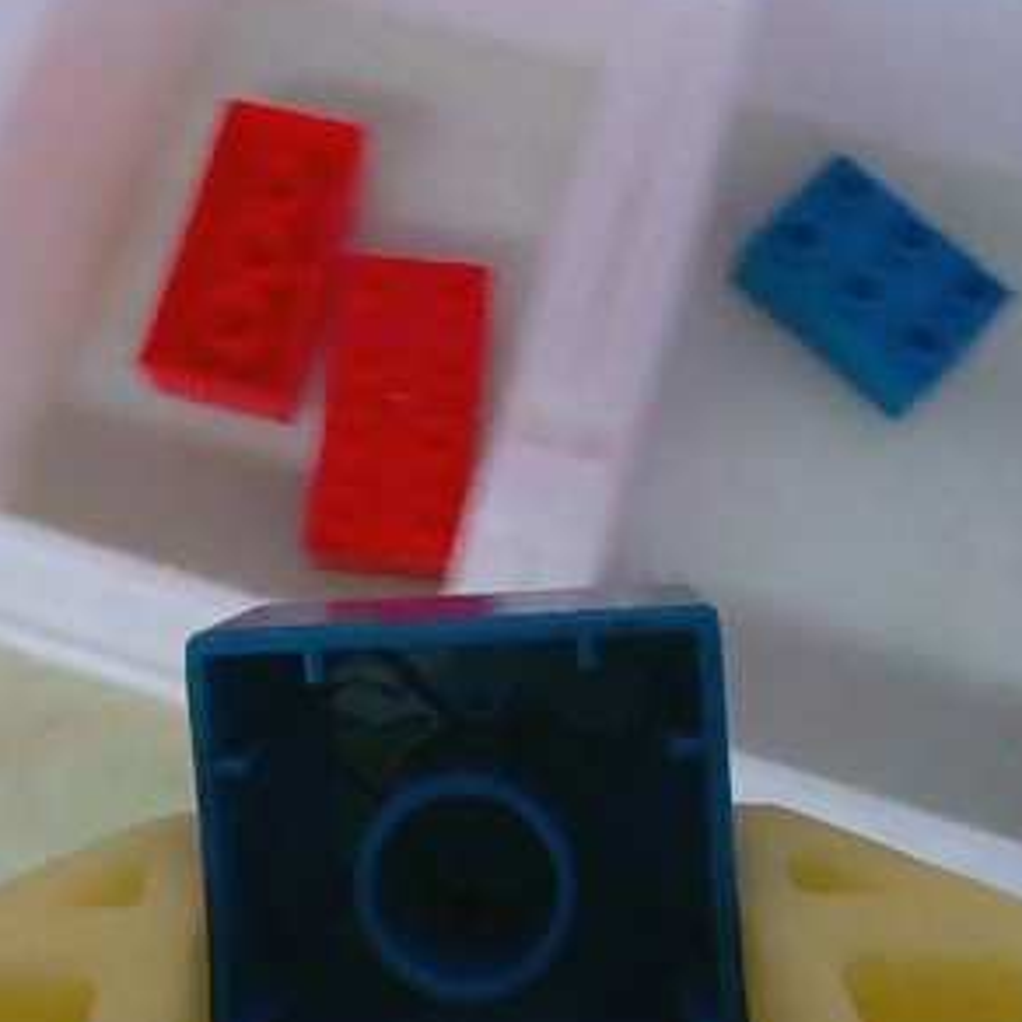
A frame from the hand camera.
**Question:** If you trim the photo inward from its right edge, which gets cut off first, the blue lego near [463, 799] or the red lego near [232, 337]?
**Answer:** the blue lego

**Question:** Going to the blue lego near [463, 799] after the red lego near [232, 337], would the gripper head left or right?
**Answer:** right

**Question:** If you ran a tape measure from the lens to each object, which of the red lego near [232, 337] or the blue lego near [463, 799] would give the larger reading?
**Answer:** the red lego

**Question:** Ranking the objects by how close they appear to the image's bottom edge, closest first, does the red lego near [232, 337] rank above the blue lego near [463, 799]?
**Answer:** no

